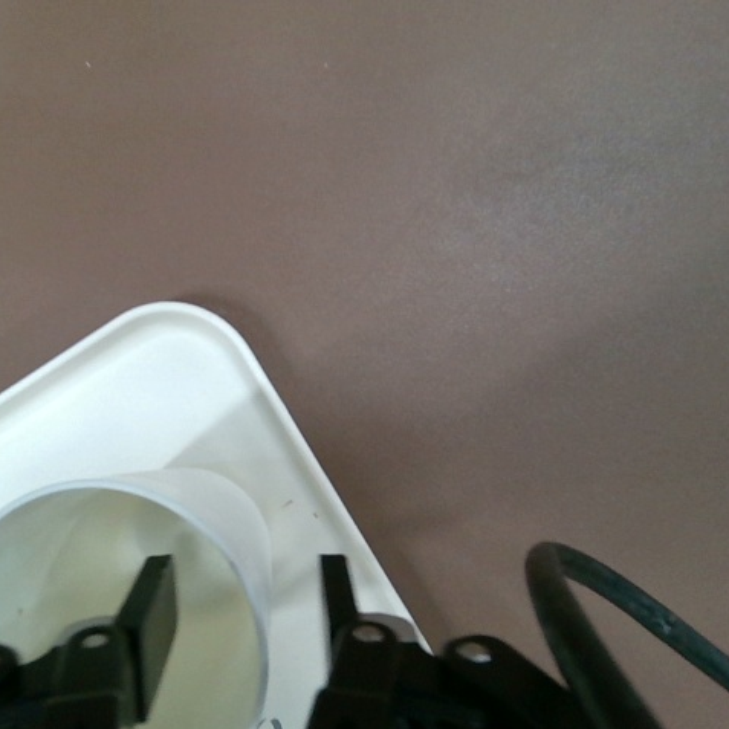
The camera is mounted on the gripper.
Input: Is the cup at column 66, row 550 within 3 cm of the gripper's line of approach?
Output: no
Input: How much does the wrist need to advance for the fingertips to be even with the cup at column 66, row 550?
Output: Around 2.0 cm to go.
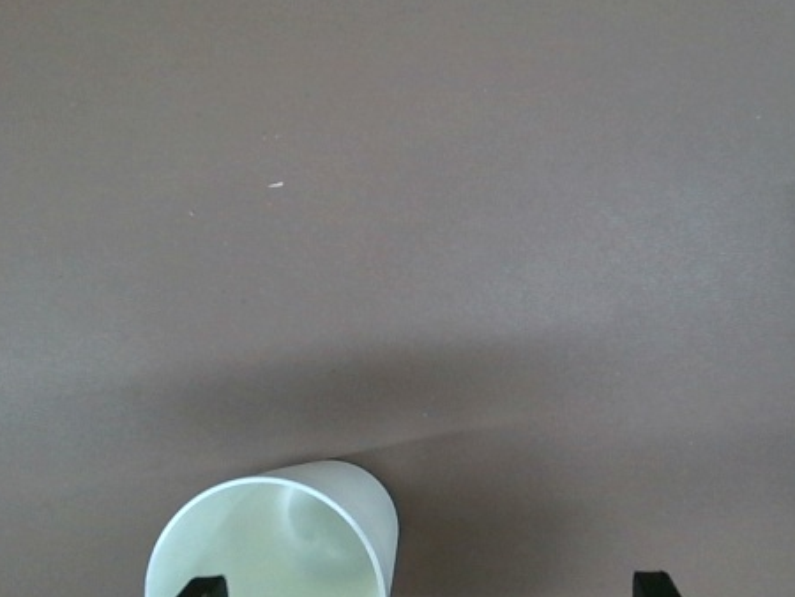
Input: Is the cup at column 280, row 589 within 3.7 cm of the gripper's line of approach?
Output: no
Input: How much does the wrist need to advance for the fingertips to be even with the cup at column 280, row 589?
Output: Around 9.7 cm to go.
